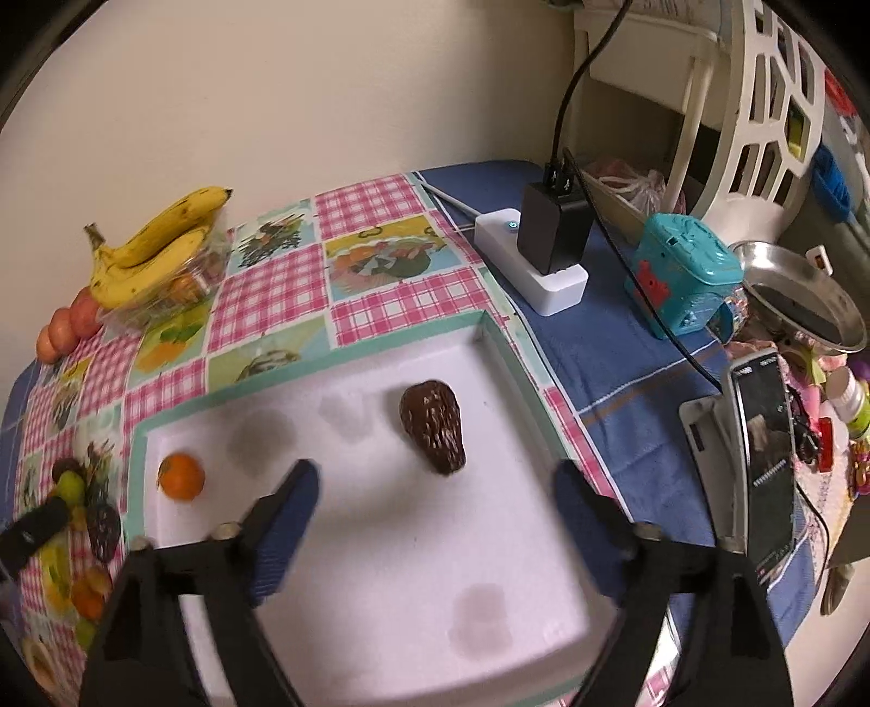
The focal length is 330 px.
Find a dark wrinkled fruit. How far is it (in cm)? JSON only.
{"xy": [427, 408], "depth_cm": 18.4}
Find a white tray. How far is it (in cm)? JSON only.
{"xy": [424, 590], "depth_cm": 15.6}
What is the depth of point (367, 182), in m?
0.396
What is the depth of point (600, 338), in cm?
24.0
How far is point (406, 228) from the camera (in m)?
0.335
